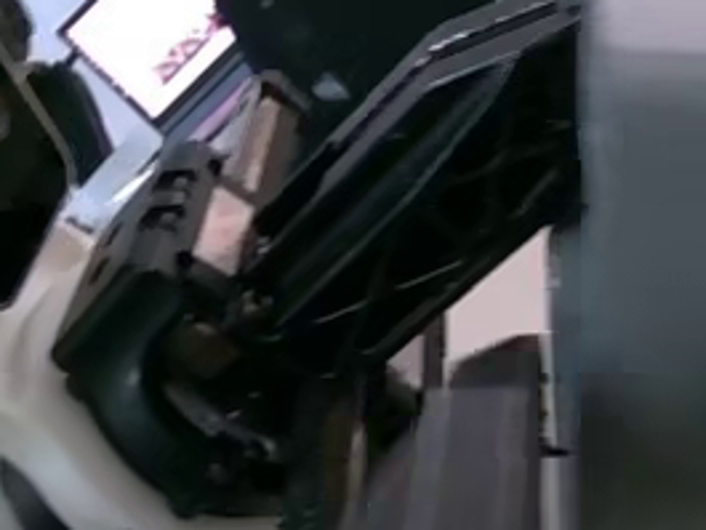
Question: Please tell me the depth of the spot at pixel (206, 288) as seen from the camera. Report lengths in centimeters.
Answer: 15.9 centimeters

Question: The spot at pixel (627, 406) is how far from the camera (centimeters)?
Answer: 9.0 centimeters

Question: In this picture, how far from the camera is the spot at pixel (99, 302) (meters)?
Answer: 0.162 meters

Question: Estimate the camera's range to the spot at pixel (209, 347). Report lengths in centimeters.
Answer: 16.1 centimeters

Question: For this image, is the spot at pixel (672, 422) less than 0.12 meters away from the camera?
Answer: Yes

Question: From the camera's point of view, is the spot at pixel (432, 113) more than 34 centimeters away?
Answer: No

